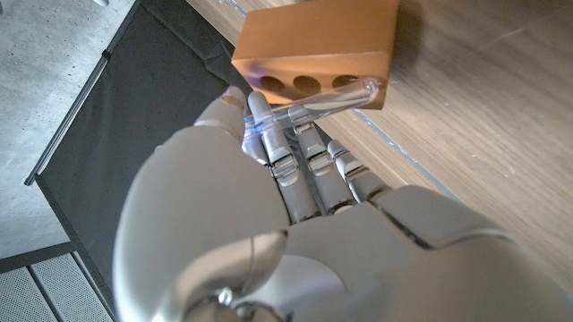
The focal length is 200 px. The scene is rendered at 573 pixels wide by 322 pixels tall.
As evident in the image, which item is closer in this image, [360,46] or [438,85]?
[360,46]

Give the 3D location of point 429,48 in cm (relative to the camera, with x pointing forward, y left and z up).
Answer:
(11.7, -8.6, 6.3)

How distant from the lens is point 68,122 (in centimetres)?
79.0

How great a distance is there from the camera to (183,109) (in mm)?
647

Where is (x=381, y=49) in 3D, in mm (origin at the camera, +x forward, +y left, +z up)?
(100, -50, 54)

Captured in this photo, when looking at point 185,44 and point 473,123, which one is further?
point 185,44

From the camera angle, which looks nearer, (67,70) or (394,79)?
(394,79)

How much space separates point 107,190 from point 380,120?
88.0 cm

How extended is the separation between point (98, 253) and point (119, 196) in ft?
0.66

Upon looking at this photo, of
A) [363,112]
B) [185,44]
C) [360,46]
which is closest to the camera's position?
[360,46]

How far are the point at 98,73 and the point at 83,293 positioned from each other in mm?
1105

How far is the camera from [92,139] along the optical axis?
0.75m

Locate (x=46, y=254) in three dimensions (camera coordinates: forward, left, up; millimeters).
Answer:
(1191, 1409, -484)

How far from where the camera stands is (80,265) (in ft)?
3.98

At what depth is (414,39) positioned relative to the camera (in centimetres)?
11.9

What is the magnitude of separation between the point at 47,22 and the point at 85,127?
31.0cm

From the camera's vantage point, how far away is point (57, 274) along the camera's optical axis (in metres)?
1.14

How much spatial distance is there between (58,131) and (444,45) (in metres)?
1.21

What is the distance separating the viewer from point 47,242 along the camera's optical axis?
3.932ft

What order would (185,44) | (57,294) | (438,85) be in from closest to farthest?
(438,85) → (185,44) → (57,294)

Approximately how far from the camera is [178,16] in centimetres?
68.1

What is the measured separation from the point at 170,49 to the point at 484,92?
0.82m

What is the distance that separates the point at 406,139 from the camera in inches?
8.64
